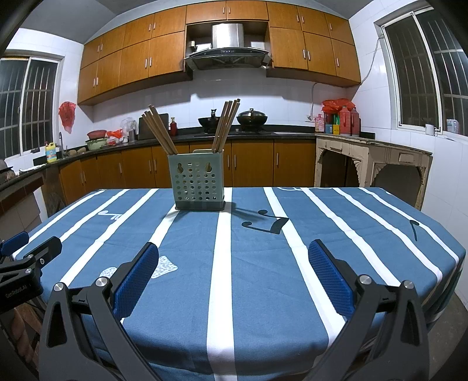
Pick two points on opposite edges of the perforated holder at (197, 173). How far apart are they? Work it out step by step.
Physical size ≈ 13.1 cm
Edges: (171, 181), (223, 179)
Size in the image = √((223 - 171)² + (181 - 179)²) = 52 px
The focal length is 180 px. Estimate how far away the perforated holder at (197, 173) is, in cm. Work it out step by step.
Distance = focal length × physical size / size in the image = 180 × 13.1 / 52 = 45.3 cm
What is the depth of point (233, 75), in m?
1.85
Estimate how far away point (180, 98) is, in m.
1.94
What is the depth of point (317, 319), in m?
0.15
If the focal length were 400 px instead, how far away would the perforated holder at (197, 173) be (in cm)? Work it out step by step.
Distance = focal length × physical size / size in the image = 400 × 13.1 / 52 = 100.8 cm
